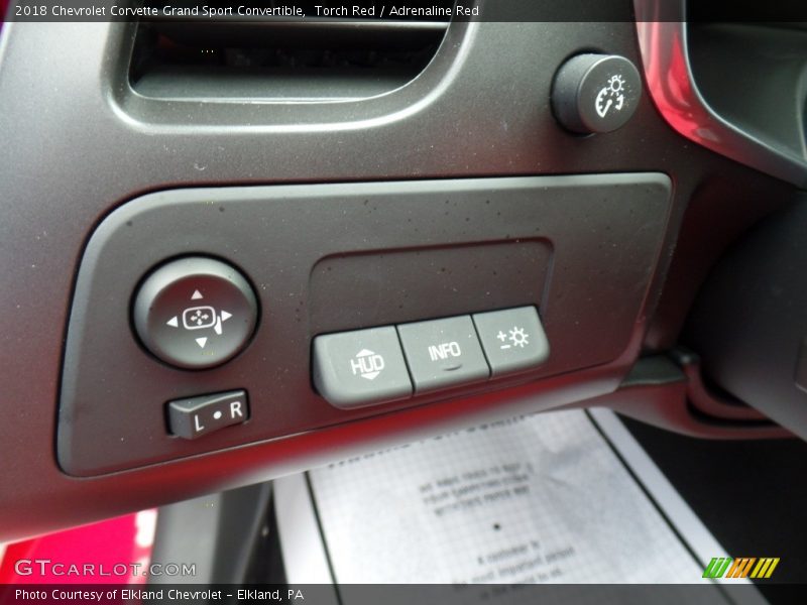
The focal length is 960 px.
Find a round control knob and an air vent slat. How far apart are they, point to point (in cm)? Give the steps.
Round control knob: at (195, 313), depth ≈ 25.7 cm
Air vent slat: at (280, 57), depth ≈ 29.8 cm
Offset in the image plane ≈ 8.1 cm
Depth offset = 29.8 - 25.7 = 4.1 cm
Total distance = sqrt(offset in the image plane^2 + depth offset^2) = sqrt(8.1^2 + 4.1^2) = 9.1 cm
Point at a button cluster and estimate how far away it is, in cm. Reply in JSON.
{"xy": [426, 355], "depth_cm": 28.1}
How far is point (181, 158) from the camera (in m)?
0.25
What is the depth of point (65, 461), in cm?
26.2
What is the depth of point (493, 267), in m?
0.29
